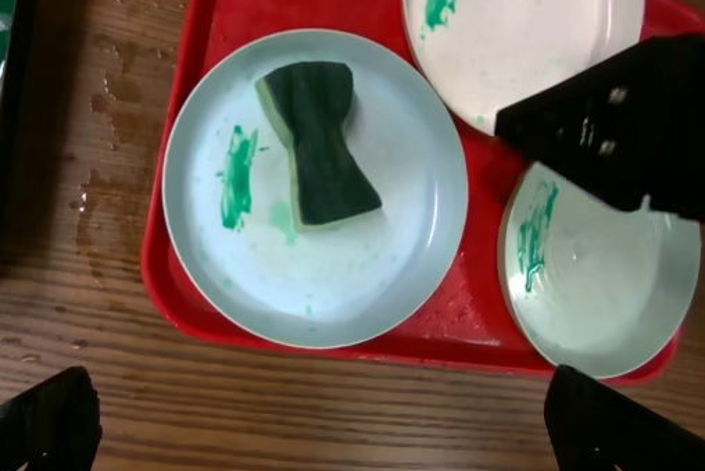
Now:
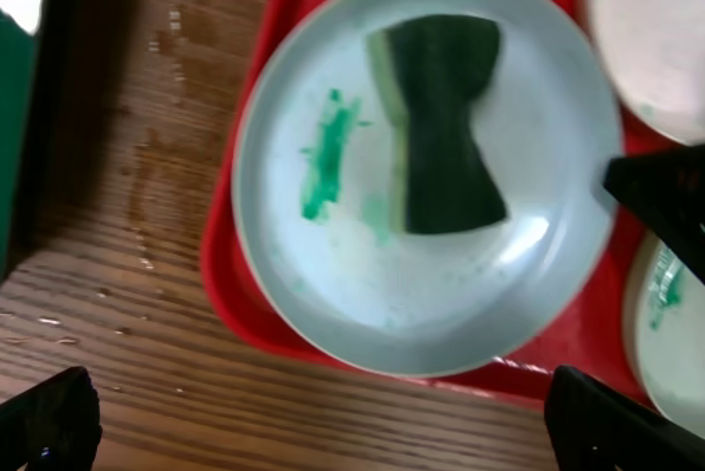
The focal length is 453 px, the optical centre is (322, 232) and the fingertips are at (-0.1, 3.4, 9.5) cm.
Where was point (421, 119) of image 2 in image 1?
[301, 137]
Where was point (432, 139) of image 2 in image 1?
[312, 151]
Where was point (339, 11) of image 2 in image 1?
[233, 67]
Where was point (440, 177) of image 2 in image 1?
[322, 177]
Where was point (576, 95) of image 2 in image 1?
[421, 113]
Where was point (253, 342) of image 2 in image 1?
[193, 334]
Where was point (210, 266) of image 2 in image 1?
[150, 274]
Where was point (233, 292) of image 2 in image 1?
[173, 296]
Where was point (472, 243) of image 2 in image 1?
[365, 235]
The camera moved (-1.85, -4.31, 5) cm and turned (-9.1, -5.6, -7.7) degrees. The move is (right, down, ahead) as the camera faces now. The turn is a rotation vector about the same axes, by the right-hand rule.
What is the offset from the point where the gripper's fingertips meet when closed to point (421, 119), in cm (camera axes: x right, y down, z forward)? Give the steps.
Match in image 1: (301, 137)
Lens distortion: small
Corrected for the turn = (301, 137) rotated by (9.1, 5.6, 7.7) degrees = (364, 60)
Disparity in y = 60 - 119 = -59 px
Pixels from centre = 60 - 232 = -172 px
Depth = (focal length · move down - pixels from centre · move ahead) / disparity = (453 · (-4.31) - (-172) · 5) / (-59) = (-1952.43 - (-860)) / (-59) = -1092.43 / (-59) = 18.5 cm
Right of the camera = (x - centre x) · depth / focal length = (421 - 322) · 18.5 / 453 = 4.0 cm
Down from the camera = (y - centre y) · depth / focal length = (119 - 232) · 18.5 / 453 = -4.6 cm
Offset = (right, down, depth) - fingertips = (4.0, -4.6, 18.5) - (-0.1, 3.4, 9.5) = (4.1, -8.0, 9.0) cm
Between the fingers? no
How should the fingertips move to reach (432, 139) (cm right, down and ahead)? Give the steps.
Match in image 1: (312, 151)
Lens distortion: small
Corrected for the turn = (312, 151) rotated by (9.1, 5.6, 7.7) degrees = (373, 76)
Disparity in y = 76 - 139 = -63 px
Pixels from centre = 76 - 232 = -156 px
Depth = (focal length · move down - pixels from centre · move ahead) / disparity = (453 · (-4.31) - (-156) · 5) / (-63) = (-1952.43 - (-780)) / (-63) = -1172.43 / (-63) = 18.6 cm
Right of the camera = (x - centre x) · depth / focal length = (432 - 322) · 18.6 / 453 = 4.5 cm
Down from the camera = (y - centre y) · depth / focal length = (139 - 232) · 18.6 / 453 = -3.8 cm
Offset = (right, down, depth) - fingertips = (4.5, -3.8, 18.6) - (-0.1, 3.4, 9.5) = (4.6, -7.2, 9.1) cm
Between the fingers? no
